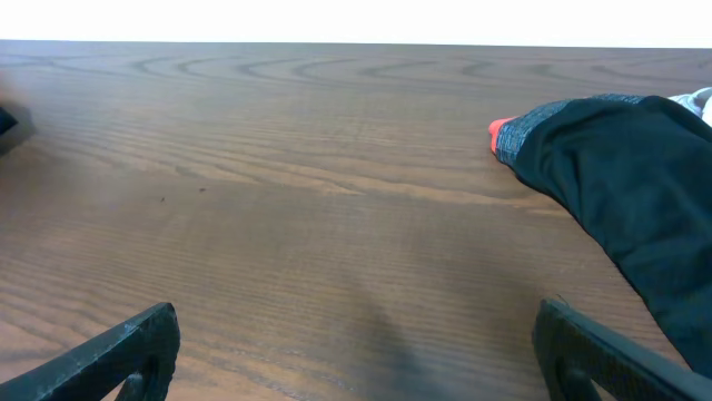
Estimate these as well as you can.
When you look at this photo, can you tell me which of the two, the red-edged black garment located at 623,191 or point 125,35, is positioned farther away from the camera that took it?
Point 125,35 is more distant.
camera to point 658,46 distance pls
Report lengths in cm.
Roughly 49.0 cm.
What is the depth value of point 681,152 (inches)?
I'd say 10.7 in.
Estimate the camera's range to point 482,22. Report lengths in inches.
Around 20.6 in.
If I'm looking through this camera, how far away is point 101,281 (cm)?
About 28.2 cm from the camera.
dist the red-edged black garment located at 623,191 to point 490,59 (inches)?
They're about 11.8 in apart.
